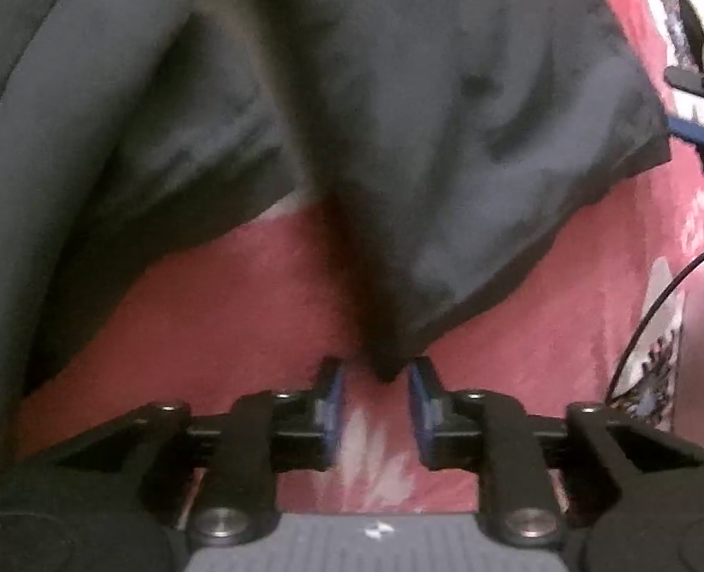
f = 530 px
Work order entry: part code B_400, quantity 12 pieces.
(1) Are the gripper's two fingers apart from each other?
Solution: Yes, there is a gap between the two fingers.
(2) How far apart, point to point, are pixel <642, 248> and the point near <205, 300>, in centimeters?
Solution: ~35.1 centimeters
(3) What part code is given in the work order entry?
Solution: B_400
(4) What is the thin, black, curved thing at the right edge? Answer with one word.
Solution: Cable
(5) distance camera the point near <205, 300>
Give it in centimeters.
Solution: ~14.0 centimeters
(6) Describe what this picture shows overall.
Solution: A two-fingered gripper reaches in from the bottom of the view, with the pointed corner of a dark grey cloth near its open fingertips. The cloth lies over a red fabric with pale patterned patches. A thin black cable curves in at the right side.
